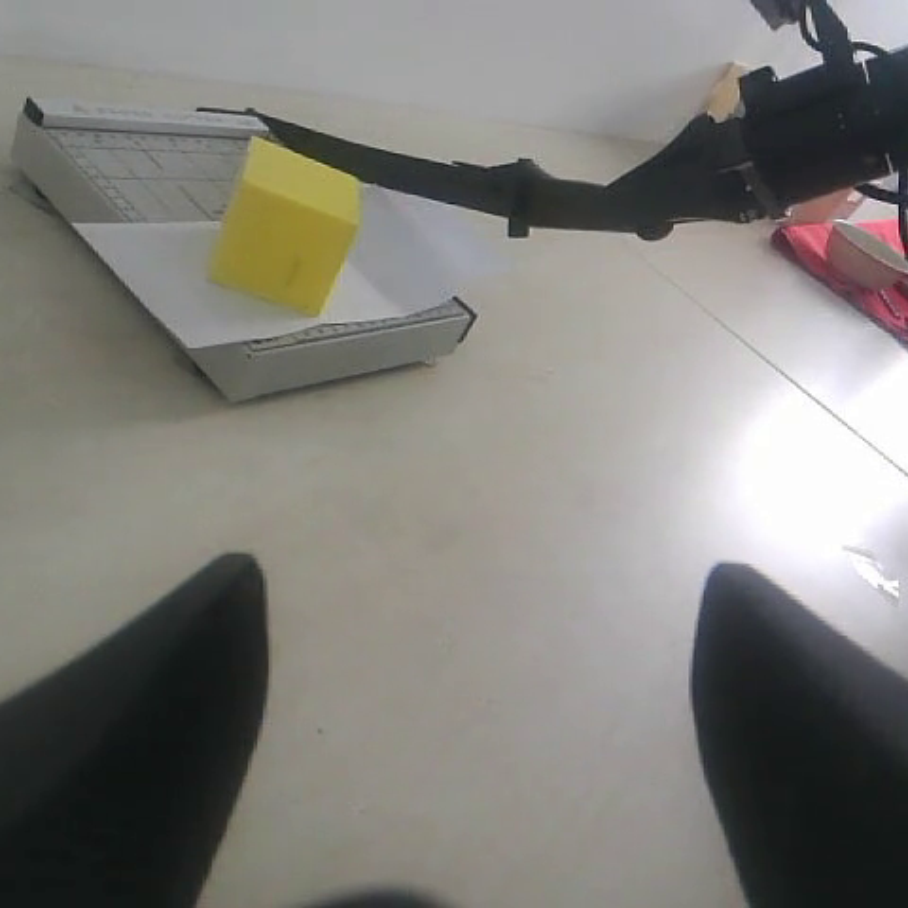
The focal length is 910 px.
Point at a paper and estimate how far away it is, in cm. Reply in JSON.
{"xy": [413, 256], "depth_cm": 58.5}
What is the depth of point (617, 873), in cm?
36.1
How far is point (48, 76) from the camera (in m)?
0.645
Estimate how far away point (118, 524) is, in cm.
37.8
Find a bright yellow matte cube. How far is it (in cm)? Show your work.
Pixel: (292, 222)
Edge pixels: (264, 297), (312, 162)
Apparent span = √((312 - 264)² + (297 - 162)²) = 143 px
Actual span ≈ 7.8 cm
Distance = focal length · actual span / apparent span = 910 · 7.8 / 143 = 49.6 cm
